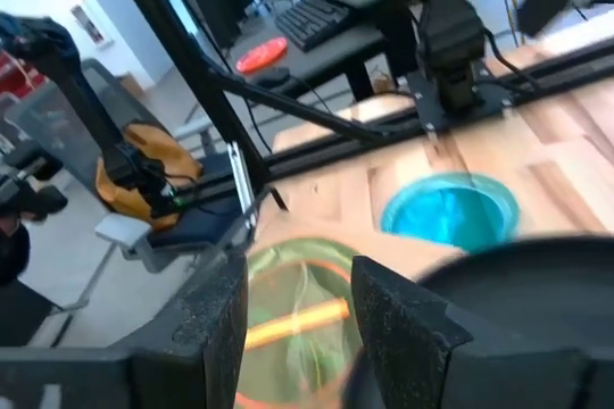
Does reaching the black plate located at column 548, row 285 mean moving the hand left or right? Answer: right
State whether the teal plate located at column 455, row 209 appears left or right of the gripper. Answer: right
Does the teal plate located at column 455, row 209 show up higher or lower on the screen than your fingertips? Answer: higher
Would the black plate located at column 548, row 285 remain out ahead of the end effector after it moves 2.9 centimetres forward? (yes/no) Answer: yes
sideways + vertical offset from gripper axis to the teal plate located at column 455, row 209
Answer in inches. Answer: 8.9 inches to the right; 4.4 inches down
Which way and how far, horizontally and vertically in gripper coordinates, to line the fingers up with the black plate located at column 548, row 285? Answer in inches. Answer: 5.1 inches to the right; 1.8 inches down
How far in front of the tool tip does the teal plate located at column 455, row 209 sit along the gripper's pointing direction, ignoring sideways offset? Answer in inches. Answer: approximately 13.4 inches
